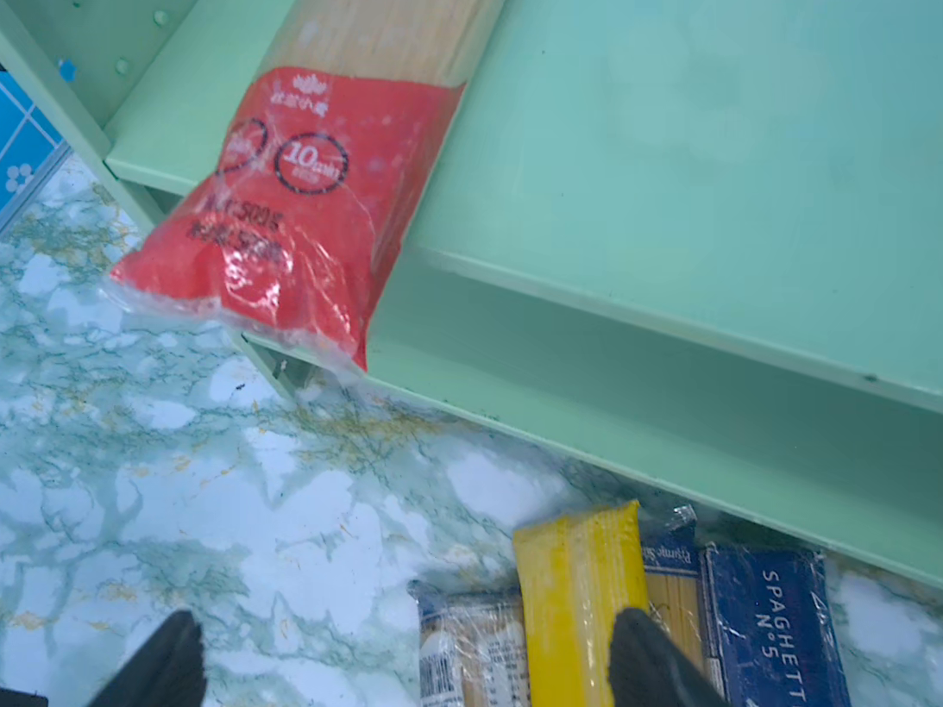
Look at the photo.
Input: How should I move, left or right, to get my gripper in line with the yellow-topped bag at pixel (579, 555)?
Output: right
Input: If I want the jaws centered on the red-ended bag at pixel (274, 250) vertically in the wrist view, how far up or down do I go? (Unit: cm) Just the number. Use signs: + is down.
Output: -2.9
Input: Along the direction of approach, how far does the yellow-topped bag at pixel (579, 555) lie ahead of the tips? (Unit: cm) Just the number.
Output: 19.4
Input: how much further does the gripper need to advance to be level with the red-ended bag at pixel (274, 250)
(Unit: cm) Just the number.
Output: 8.7
Input: The Barilla box at pixel (769, 635) — how far ahead of the fingertips along the approach axis? (Unit: cm) Just the number.
Output: 15.8
Input: Looking at the image, how far left or right of the fingertips is the Barilla box at pixel (769, 635)? (Unit: cm) Just the number. Use signs: + is left.
Output: -21.4
Input: Find the left/right offset of the red-ended bag at pixel (274, 250) relative to the tips of the gripper. (Unit: cm) Just the number. Positive means left.
Output: 3.4
